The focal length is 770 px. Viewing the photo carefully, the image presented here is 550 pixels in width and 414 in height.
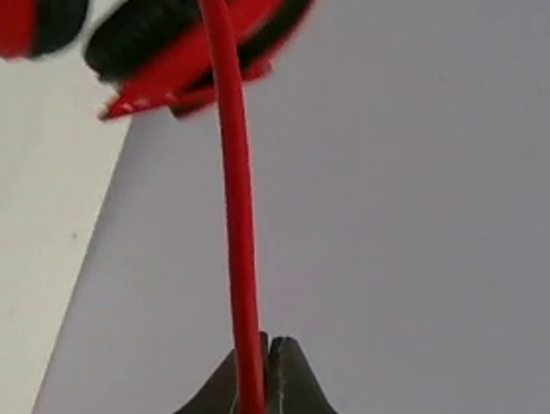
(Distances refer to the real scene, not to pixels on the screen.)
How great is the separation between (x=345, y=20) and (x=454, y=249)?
0.626ft

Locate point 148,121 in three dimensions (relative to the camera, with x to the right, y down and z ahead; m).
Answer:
(-0.107, -0.072, 0.672)

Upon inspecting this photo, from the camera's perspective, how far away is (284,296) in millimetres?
605

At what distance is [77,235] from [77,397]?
0.500 ft

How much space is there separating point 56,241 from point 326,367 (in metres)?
0.246

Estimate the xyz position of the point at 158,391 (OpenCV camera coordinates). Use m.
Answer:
(-0.100, 0.159, 0.657)

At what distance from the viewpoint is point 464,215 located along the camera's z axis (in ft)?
1.788

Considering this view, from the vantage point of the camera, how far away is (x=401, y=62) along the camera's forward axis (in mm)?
570

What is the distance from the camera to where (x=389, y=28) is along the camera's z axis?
1.888ft

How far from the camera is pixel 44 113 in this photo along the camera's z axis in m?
0.577

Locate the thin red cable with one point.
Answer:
(237, 137)

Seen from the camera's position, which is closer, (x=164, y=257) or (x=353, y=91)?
(x=353, y=91)

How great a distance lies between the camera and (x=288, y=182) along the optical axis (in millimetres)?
607

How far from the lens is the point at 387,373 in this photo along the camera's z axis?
0.565 meters

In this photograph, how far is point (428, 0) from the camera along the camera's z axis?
0.563 metres

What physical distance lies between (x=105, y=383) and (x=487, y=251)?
1.172 feet

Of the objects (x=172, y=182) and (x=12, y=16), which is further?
(x=172, y=182)
